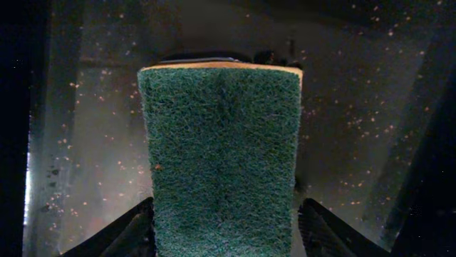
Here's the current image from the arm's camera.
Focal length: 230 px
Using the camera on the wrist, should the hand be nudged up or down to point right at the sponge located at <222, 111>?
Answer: Direction: up.
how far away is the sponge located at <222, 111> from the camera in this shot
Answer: Estimated at 0.074 meters.
